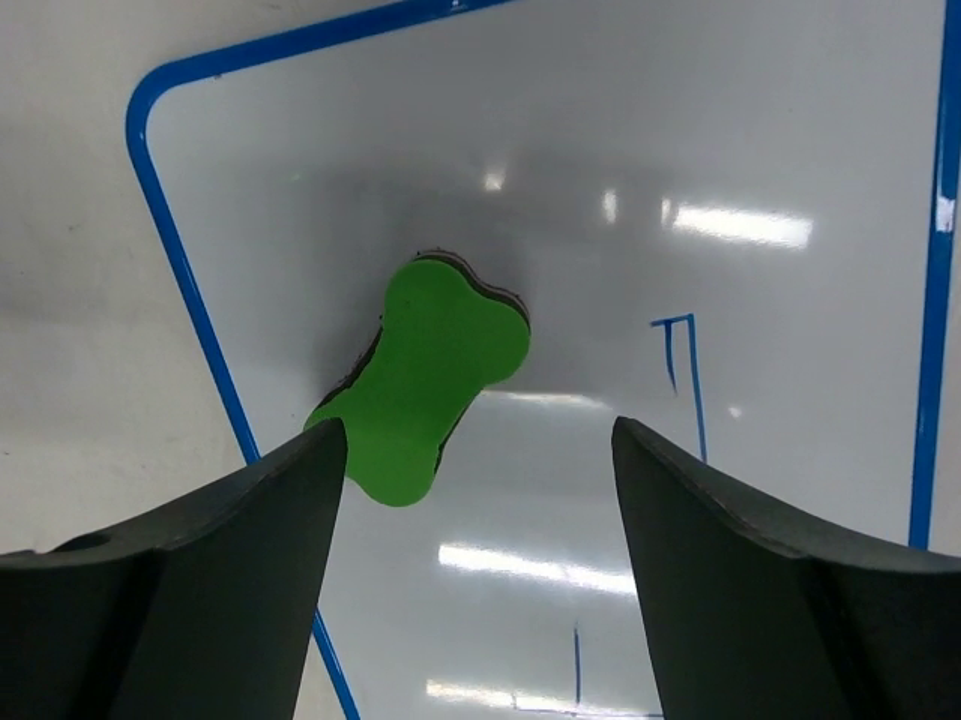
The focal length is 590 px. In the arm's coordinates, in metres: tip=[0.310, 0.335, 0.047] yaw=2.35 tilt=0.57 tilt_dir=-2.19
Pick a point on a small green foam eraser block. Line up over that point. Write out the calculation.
Small green foam eraser block: at (452, 338)
Going straight down, the gripper lands at: (489, 390)
Offset right in the image ≈ -0.008 m
Offset up in the image ≈ 0.022 m
Image right, in the arm's axes = (cos(yaw), sin(yaw)) = (cos(2.35), sin(2.35)) = (-0.703, 0.711)
Image up, in the arm's axes = (-sin(yaw), cos(yaw)) = (-0.711, -0.703)
Move = offset right · image right + offset up · image up = -0.008 · (-0.703, 0.711) + 0.022 · (-0.711, -0.703) = (-0.010, -0.021) m
Target = tip + move = (0.310, 0.335) + (-0.010, -0.021) = (0.300, 0.314) m
Length of the move = √((-0.010)² + (-0.021)²) = 0.023 m
Already lined up (within 0.02 m)? 0.023 ≥ 0.02, so no
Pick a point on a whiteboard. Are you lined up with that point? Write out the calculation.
Whiteboard: at (692, 179)
Going straight down, the gripper lands at: (489, 390)
Offset right in the image ≈ 0.054 m
Offset up in the image ≈ 0.062 m
Image right, in the arm's axes = (cos(yaw), sin(yaw)) = (cos(2.35), sin(2.35)) = (-0.703, 0.711)
Image up, in the arm's axes = (-sin(yaw), cos(yaw)) = (-0.711, -0.703)
Move = offset right · image right + offset up · image up = 0.054 · (-0.703, 0.711) + 0.062 · (-0.711, -0.703) = (-0.082, -0.005) m
Target = tip + move = (0.310, 0.335) + (-0.082, -0.005) = (0.228, 0.330) m
Length of the move = √((-0.082)² + (-0.005)²) = 0.082 m
Lined up (within 0.02 m)? 0.082 ≥ 0.02, so no
